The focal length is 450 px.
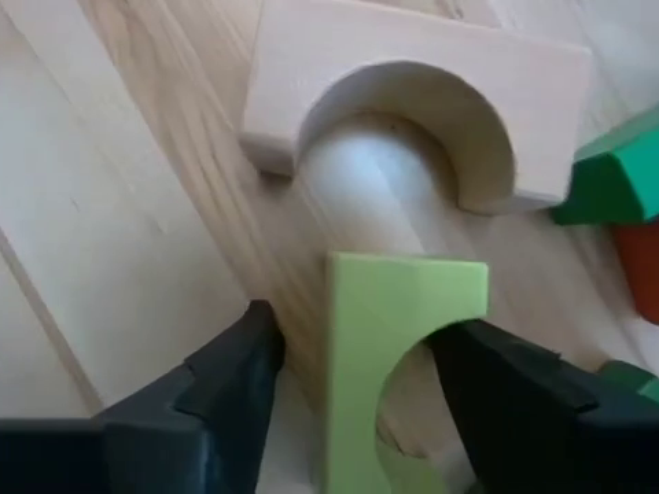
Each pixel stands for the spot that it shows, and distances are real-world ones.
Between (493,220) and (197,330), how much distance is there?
2.81 inches

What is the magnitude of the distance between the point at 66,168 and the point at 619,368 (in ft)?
0.43

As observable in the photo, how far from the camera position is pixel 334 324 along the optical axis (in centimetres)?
7.6

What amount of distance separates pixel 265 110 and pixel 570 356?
0.09m

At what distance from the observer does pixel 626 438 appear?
0.05 m

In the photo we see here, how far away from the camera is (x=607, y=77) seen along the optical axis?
101 mm

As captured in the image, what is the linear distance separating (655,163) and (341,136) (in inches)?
2.30

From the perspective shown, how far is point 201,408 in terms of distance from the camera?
0.06m

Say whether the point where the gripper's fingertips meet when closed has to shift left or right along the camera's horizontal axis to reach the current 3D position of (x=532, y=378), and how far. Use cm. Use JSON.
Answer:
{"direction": "right", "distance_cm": 2.4}

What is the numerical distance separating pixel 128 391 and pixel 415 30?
3.74 inches

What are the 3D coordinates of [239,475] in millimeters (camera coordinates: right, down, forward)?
(-15, 38, 74)

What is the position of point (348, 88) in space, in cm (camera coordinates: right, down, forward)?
(0.3, -2.8, 8.0)

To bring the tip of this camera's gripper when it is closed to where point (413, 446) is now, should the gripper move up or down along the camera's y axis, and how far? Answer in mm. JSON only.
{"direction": "down", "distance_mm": 27}

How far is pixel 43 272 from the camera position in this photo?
9.9cm

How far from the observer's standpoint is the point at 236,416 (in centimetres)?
7.0

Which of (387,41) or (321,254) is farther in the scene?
(321,254)

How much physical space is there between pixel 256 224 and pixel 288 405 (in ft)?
0.14

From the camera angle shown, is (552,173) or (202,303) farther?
(202,303)

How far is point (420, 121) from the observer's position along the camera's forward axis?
3.86 inches

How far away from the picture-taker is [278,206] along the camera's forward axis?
10.0cm

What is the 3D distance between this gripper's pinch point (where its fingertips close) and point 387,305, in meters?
0.03

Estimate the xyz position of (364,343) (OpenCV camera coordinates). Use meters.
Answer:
(0.006, 0.016, 0.076)

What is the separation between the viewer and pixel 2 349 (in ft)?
0.33

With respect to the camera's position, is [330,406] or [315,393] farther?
[315,393]

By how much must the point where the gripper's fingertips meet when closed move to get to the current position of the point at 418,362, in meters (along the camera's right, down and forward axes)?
(0.012, 0.007, -0.007)
